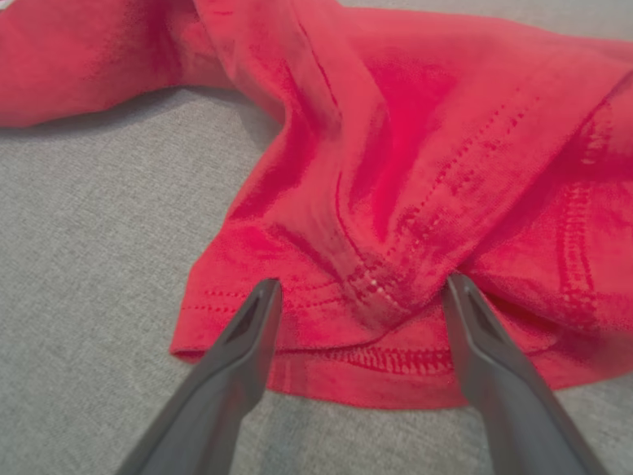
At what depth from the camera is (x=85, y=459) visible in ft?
0.400

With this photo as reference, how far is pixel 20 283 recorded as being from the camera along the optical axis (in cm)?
16.5

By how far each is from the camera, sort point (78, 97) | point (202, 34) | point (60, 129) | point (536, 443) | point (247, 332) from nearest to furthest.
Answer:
1. point (536, 443)
2. point (247, 332)
3. point (202, 34)
4. point (78, 97)
5. point (60, 129)

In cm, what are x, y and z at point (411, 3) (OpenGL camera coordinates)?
(5.3, 13.1, -22.5)

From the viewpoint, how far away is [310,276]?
0.389ft

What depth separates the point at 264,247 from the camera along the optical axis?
0.133 meters

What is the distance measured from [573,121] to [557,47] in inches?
0.95

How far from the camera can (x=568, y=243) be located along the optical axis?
0.303 ft

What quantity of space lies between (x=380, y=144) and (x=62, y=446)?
0.131 metres

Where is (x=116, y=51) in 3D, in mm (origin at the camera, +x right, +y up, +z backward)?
(-82, 76, -175)

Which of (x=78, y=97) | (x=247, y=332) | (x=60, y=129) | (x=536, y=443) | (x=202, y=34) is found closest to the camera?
(x=536, y=443)

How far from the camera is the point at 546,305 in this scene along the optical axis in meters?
0.086

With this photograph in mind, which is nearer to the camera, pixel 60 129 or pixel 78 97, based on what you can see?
pixel 78 97

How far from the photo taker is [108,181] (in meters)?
0.180

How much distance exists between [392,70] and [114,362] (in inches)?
4.97

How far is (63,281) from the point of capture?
0.158m

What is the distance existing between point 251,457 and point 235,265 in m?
0.056

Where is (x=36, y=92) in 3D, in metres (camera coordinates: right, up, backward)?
(-0.125, 0.065, -0.192)

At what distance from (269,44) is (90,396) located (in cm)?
12.2

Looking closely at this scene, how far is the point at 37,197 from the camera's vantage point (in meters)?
0.188

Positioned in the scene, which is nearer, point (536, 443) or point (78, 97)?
point (536, 443)

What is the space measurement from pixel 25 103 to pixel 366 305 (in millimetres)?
191

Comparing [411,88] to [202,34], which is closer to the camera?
[411,88]
